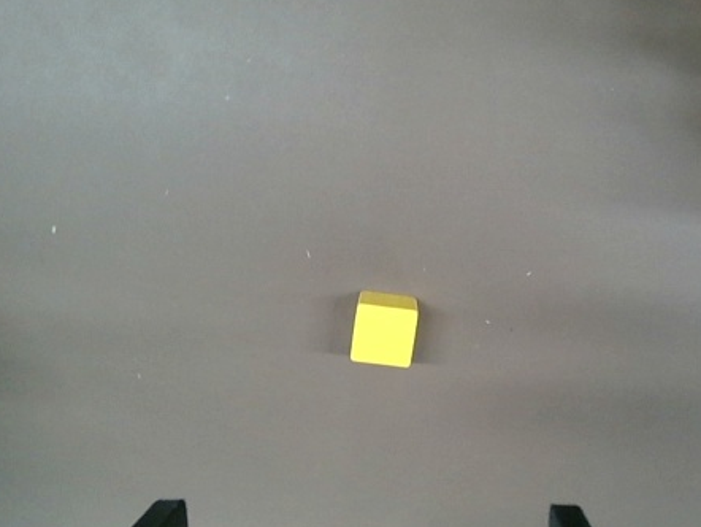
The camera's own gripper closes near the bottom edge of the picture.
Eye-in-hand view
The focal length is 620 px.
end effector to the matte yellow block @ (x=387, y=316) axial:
34 centimeters
